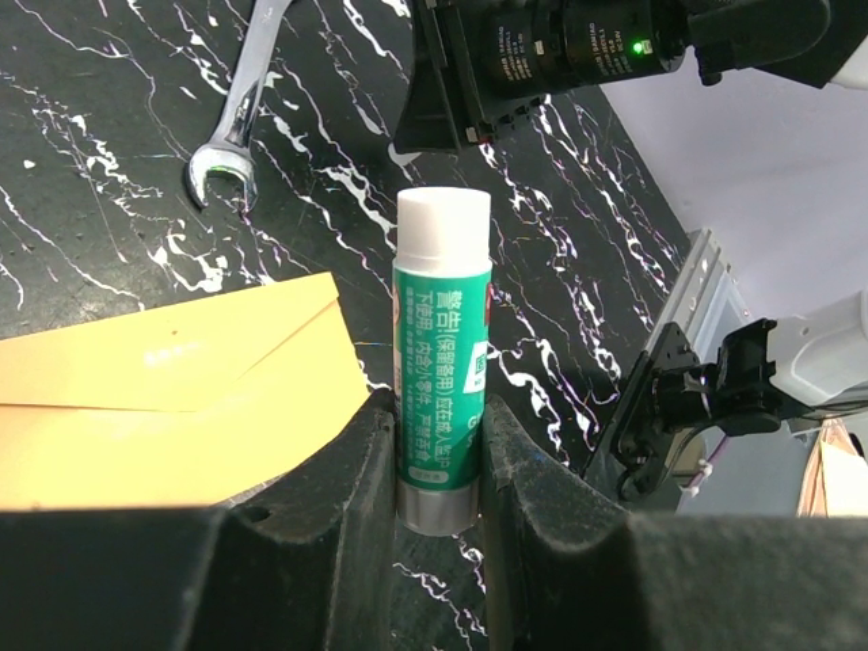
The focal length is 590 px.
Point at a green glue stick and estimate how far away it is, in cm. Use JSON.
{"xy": [440, 353], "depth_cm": 11.2}
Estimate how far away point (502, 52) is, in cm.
33.1
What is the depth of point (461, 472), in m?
0.124
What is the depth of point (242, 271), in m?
0.353
